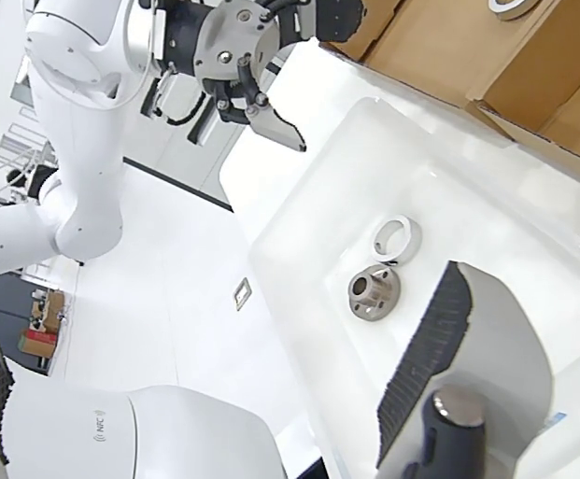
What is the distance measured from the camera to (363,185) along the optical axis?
473mm

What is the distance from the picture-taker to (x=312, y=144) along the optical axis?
67.8 cm

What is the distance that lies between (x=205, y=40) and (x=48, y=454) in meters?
0.381

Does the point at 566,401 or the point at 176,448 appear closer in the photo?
the point at 566,401

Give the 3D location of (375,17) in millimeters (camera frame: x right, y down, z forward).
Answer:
(104, -285, 608)

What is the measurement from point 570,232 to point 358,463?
21.9cm

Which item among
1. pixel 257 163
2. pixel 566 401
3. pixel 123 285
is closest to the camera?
pixel 566 401

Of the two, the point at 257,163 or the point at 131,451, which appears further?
the point at 257,163

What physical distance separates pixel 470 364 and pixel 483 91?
323 millimetres

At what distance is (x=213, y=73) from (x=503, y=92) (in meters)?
0.221

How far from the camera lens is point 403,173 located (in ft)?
1.582

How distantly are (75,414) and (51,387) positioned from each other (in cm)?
4.4

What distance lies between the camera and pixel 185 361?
242.3 centimetres

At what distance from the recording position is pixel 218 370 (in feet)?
6.907

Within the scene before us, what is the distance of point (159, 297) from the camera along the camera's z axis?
3.070 metres

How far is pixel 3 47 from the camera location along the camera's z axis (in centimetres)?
521.0

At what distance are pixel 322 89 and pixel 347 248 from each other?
312 millimetres

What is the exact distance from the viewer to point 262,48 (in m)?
0.370

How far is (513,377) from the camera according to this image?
0.080 meters

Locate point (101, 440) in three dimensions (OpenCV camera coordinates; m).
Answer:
(-0.186, 0.195, 0.401)

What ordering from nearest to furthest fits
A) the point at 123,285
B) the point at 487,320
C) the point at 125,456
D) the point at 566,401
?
the point at 487,320, the point at 566,401, the point at 125,456, the point at 123,285

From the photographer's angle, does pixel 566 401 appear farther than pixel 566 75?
No

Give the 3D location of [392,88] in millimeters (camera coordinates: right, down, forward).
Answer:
(116, -181, 567)
